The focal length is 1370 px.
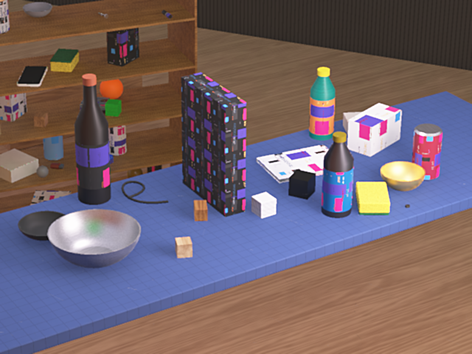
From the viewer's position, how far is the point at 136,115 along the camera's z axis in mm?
4619

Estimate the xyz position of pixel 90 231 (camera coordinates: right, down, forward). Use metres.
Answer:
(-0.315, 0.117, 2.971)

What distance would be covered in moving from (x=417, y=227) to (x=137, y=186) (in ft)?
5.505

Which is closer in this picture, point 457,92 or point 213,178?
point 213,178

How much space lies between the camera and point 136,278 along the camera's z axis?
9.325 ft

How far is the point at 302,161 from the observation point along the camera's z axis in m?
3.313

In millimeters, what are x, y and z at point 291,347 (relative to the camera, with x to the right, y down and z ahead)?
(162, 497, 4002)

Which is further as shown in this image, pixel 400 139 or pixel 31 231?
pixel 400 139

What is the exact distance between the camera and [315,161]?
3.310 meters

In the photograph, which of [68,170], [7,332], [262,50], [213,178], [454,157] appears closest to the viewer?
[7,332]

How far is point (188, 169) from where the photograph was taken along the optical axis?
3.184m

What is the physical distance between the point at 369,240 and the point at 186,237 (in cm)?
41.4

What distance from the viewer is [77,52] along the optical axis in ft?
14.981

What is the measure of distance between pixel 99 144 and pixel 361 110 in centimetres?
258.5

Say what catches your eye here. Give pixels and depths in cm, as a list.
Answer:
- cube [184, 247]: 290.8 cm
- bowl [94, 237]: 296.7 cm

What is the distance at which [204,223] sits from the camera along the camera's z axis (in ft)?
10.025

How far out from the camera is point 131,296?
277.8cm

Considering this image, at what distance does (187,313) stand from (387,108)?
1076 mm
